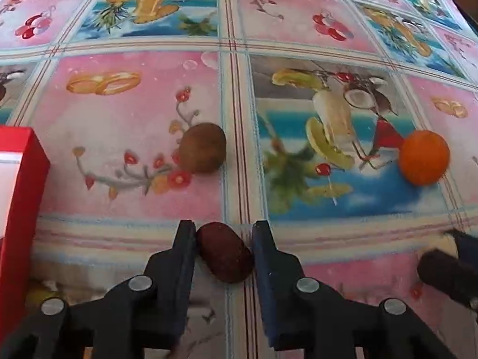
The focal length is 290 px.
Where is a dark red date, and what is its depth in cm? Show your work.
Position in the image: (225, 252)
Edge pixels: (206, 265), (242, 239)
Apparent size = √((242 - 206)² + (265 - 239)²) = 44 px
True size ≈ 1.8 cm
Distance from the camera = focal length · true size / apparent size = 290 · 1.8 / 44 = 11.9 cm
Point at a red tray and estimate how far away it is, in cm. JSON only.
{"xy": [20, 218], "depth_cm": 10.4}
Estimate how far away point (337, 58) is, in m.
0.213
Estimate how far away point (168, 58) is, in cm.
19.5
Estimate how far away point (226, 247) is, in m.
0.111
